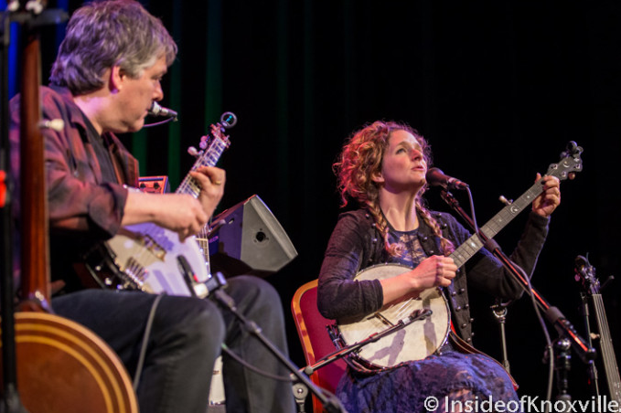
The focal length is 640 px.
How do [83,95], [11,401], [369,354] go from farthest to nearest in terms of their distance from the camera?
1. [369,354]
2. [83,95]
3. [11,401]

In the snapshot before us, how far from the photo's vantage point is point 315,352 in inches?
135

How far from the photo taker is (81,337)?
4.56 feet

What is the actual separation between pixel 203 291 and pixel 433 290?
5.34 feet

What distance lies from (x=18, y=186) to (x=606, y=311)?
3730 millimetres

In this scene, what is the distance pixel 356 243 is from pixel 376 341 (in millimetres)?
543

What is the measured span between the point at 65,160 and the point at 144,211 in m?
0.25

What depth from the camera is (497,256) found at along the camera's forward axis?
9.43ft

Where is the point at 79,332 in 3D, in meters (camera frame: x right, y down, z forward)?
(-0.50, 0.27, 1.39)

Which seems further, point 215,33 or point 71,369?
point 215,33

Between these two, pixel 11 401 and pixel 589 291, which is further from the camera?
pixel 589 291

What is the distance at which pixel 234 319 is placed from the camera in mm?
1893

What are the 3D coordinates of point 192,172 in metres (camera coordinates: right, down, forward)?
(-0.37, -0.11, 2.01)

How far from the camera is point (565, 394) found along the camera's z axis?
2.21 meters

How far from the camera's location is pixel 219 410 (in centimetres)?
262

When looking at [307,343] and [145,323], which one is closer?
[145,323]

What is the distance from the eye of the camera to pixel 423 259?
314cm

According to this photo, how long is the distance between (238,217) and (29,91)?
128 centimetres

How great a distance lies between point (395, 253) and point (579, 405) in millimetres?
1836

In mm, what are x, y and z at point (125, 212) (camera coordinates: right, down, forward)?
(-481, 15, 1681)

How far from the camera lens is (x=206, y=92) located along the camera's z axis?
417 centimetres

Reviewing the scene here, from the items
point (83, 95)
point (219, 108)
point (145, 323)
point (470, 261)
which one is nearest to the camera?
point (145, 323)

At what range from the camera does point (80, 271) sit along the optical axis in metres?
1.83
